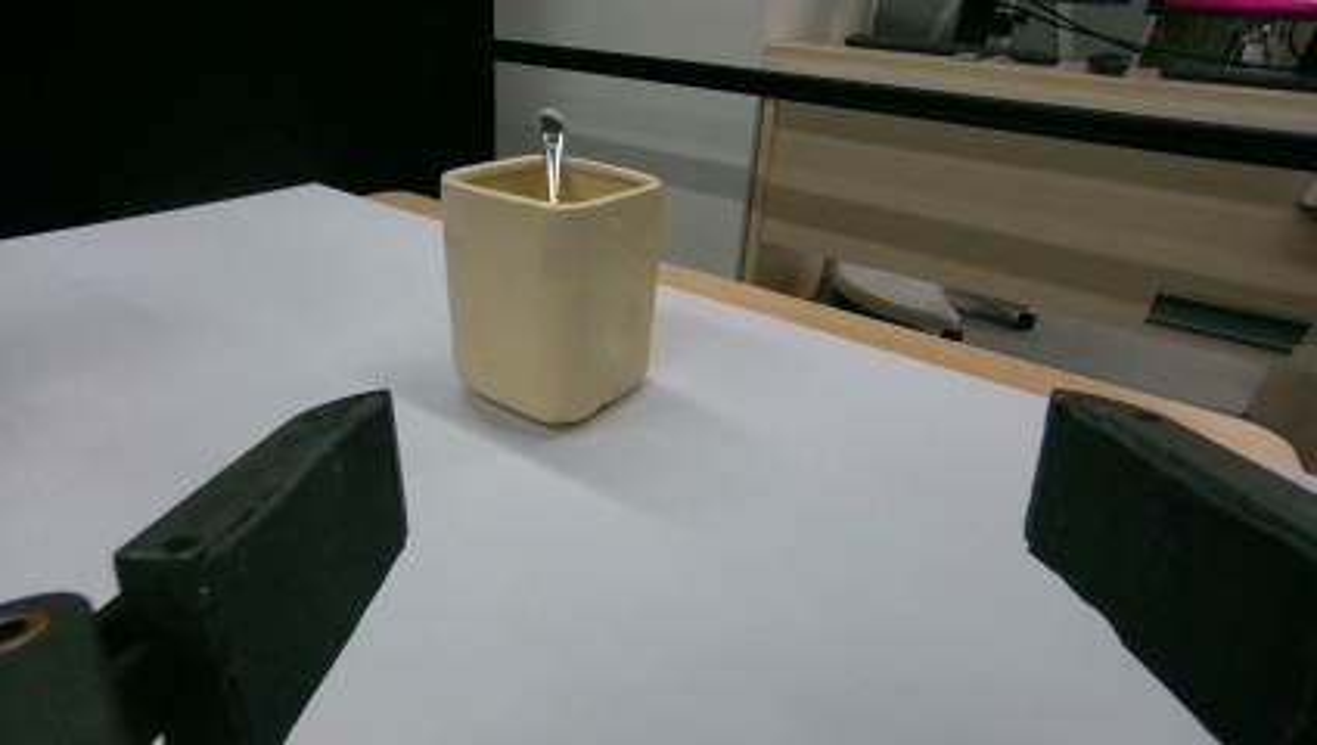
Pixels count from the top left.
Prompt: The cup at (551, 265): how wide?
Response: about 3.8 in

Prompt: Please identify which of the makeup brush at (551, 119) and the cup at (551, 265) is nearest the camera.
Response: the cup

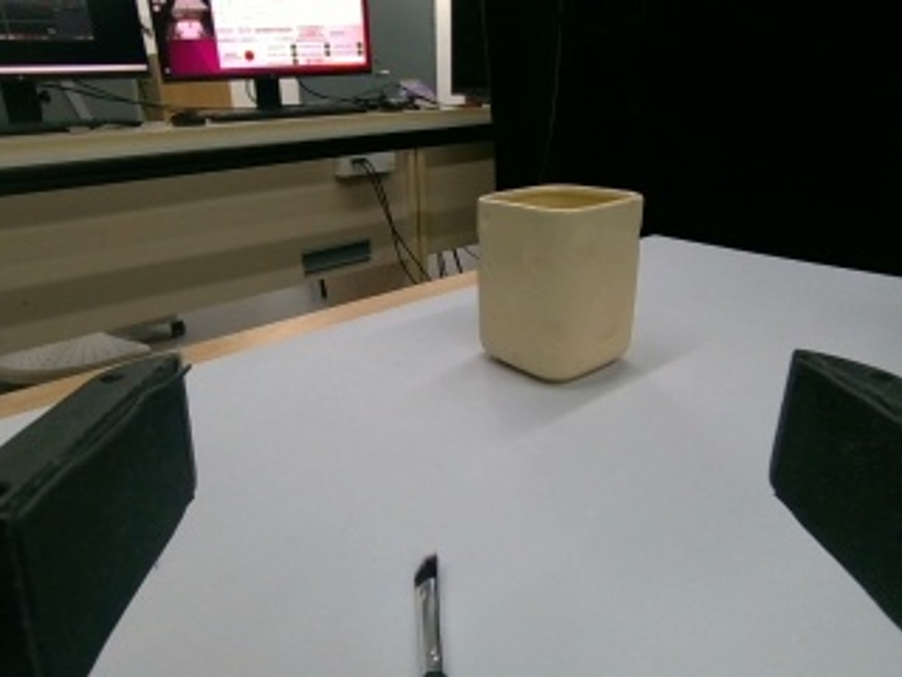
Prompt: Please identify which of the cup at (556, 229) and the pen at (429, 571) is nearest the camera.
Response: the pen

